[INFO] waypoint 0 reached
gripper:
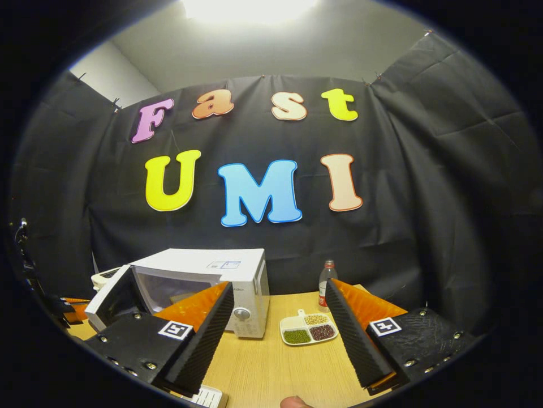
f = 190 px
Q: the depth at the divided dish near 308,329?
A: 38.1 cm
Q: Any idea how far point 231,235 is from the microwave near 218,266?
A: 27.9 cm
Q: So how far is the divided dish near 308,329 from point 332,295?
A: 40.5 cm
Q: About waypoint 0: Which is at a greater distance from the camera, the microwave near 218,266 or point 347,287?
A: the microwave near 218,266
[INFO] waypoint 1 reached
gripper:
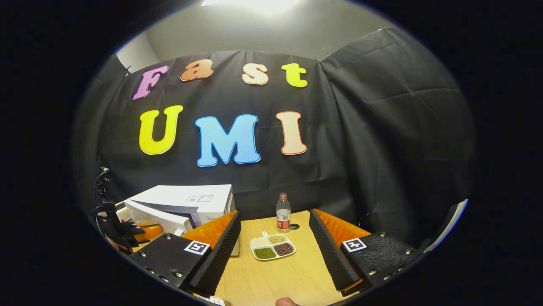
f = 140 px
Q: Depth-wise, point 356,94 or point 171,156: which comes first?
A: point 171,156
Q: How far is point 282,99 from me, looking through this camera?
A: 80.1 cm
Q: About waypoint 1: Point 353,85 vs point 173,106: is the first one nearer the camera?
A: no
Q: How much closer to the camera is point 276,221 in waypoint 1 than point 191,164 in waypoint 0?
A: 16.6 cm
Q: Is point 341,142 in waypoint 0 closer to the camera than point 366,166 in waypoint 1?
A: no
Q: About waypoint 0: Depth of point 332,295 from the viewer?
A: 12.2 cm
